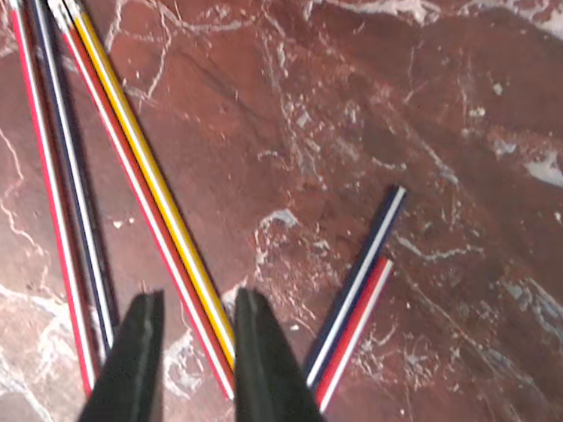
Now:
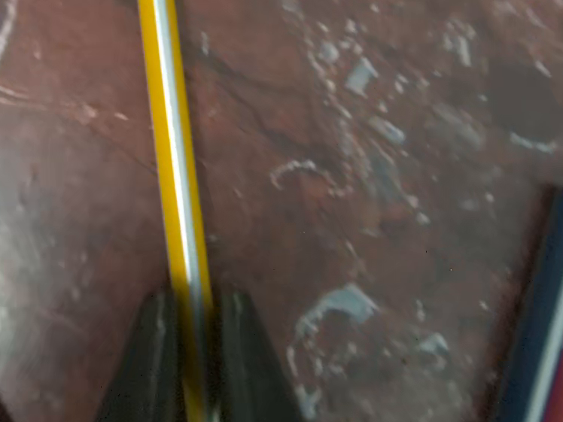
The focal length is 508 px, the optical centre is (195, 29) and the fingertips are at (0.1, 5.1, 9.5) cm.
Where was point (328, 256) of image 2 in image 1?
[278, 195]
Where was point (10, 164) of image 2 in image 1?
[152, 131]
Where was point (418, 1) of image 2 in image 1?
[334, 90]
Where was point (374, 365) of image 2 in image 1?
[293, 247]
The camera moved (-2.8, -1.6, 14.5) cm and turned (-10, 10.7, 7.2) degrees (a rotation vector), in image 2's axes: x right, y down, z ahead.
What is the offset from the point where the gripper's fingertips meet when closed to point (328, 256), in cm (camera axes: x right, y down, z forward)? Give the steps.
Same point in image 1: (278, 195)
Lens distortion: small
Corrected for the turn = (278, 195) rotated by (10, -10.7, -7.2) degrees = (195, 94)
Disparity in y = 94 - 256 = -162 px
Pixels from centre = 94 - 29 = 65 px
Depth = (focal length * move down - pixels from centre * move ahead) / disparity = (508 * (-1.6) - 65 * 14.5) / (-162) = (-812.8 - 942.5) / (-162) = -1755.3 / (-162) = 10.8 cm
Right of the camera ≈ 2.9 cm
Down from the camera ≈ 4.5 cm
Offset = (right, down, depth) - fingertips = (2.9, 4.5, 10.8) - (0.1, 5.1, 9.5) = (2.8, -0.6, 1.3) cm
Between the fingers? maybe
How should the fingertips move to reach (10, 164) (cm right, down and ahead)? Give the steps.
Same point in image 1: (152, 131)
Lens distortion: small
Corrected for the turn = (152, 131) rotated by (10, -10.7, -7.2) degrees = (64, 53)
Disparity in y = 53 - 164 = -111 px
Pixels from centre = 53 - 29 = 24 px
Depth = (focal length * move down - pixels from centre * move ahead) / disparity = (508 * (-1.6) - 24 * 14.5) / (-111) = (-812.8 - 348) / (-111) = -1160.8 / (-111) = 10.5 cm
Right of the camera ≈ -3.8 cm
Down from the camera ≈ 2.6 cm
Offset = (right, down, depth) - fingertips = (-3.8, 2.6, 10.5) - (0.1, 5.1, 9.5) = (-3.9, -2.5, 1.0) cm
Between the fingers? no
